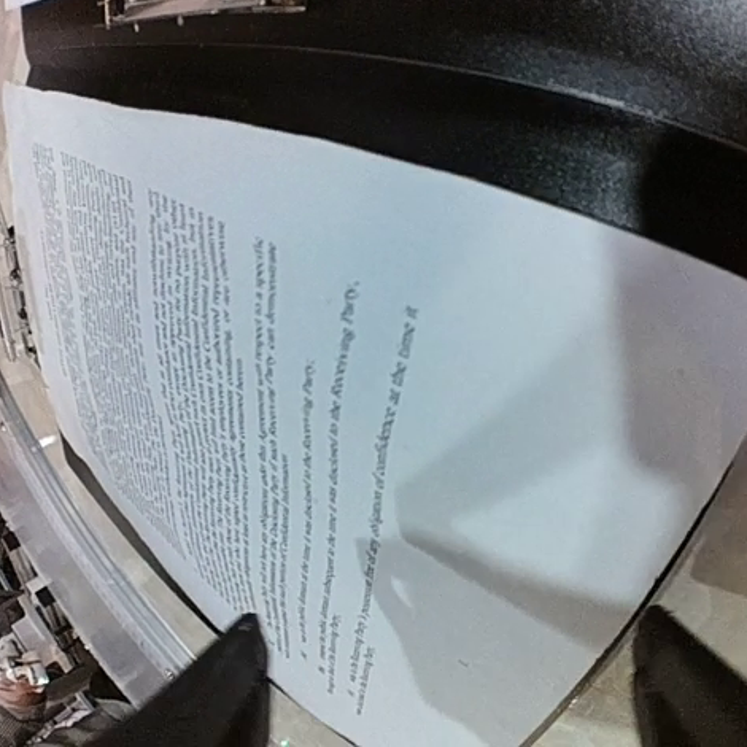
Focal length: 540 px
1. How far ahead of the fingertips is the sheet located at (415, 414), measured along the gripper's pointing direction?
2.9 cm.
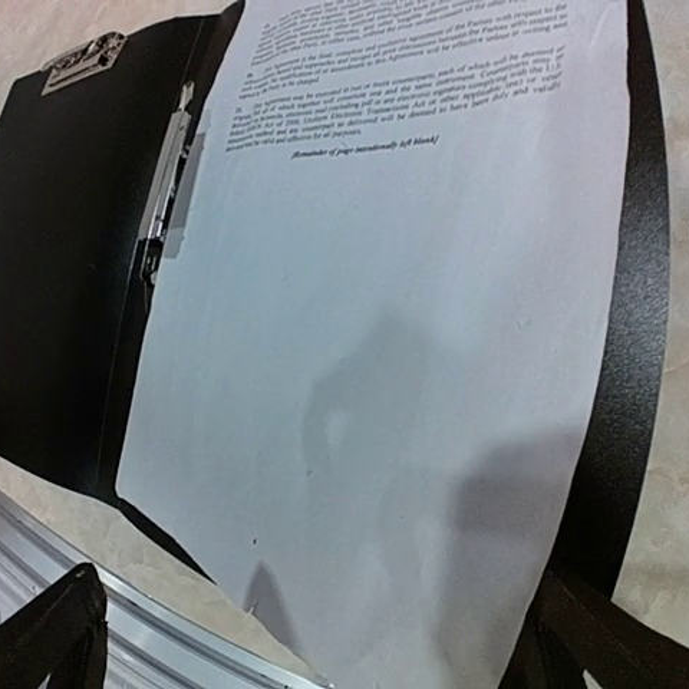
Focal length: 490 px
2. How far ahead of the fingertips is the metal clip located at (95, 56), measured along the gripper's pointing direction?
30.1 cm.
